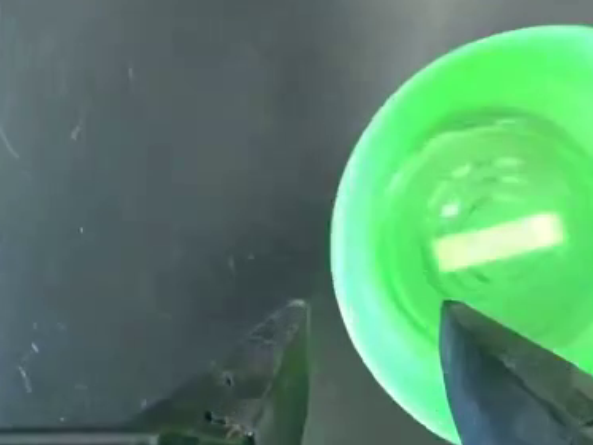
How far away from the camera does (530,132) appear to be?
0.512ft

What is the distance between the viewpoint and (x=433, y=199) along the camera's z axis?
0.526ft

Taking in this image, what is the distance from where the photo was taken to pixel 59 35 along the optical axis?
0.186 metres

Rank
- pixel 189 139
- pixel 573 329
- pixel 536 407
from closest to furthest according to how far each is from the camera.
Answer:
pixel 536 407 → pixel 573 329 → pixel 189 139

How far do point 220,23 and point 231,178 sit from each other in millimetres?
55

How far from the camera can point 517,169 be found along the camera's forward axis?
15.9 centimetres

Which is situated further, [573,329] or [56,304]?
[56,304]

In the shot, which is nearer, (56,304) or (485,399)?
(485,399)

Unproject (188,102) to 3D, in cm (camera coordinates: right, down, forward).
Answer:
(-3.8, -4.2, 18.4)

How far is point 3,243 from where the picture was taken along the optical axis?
0.620 ft

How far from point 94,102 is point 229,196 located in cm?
5.8

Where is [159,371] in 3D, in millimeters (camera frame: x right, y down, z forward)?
(-49, 53, 187)

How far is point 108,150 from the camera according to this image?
186mm

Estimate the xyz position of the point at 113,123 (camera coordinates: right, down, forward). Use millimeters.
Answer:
(-64, -35, 186)

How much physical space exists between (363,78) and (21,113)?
12.1 centimetres

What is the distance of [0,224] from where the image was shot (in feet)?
0.620

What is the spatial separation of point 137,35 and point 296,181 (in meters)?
0.076

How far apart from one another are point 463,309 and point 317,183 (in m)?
0.094

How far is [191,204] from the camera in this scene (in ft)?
0.607

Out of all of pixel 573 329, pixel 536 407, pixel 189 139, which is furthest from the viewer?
pixel 189 139

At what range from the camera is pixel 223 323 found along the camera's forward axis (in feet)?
0.608

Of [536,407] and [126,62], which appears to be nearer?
[536,407]

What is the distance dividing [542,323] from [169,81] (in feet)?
0.495
